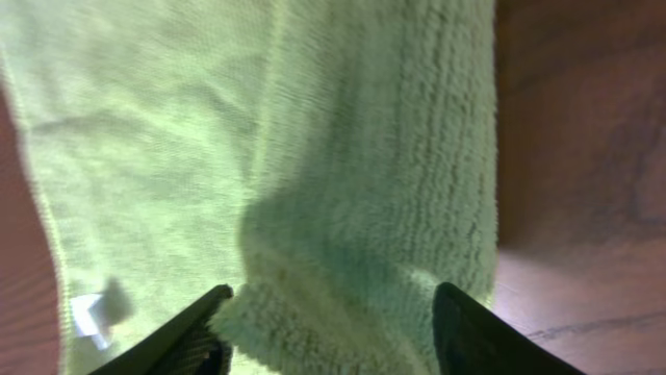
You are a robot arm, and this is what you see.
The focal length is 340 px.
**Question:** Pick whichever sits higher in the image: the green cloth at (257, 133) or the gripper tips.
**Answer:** The green cloth at (257, 133)

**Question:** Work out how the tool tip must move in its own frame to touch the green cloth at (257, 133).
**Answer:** Left: 1.1 in, up: 1.4 in and forward: 2.0 in

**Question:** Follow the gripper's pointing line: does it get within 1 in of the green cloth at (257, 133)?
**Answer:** No

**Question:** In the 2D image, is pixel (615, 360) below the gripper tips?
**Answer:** Yes

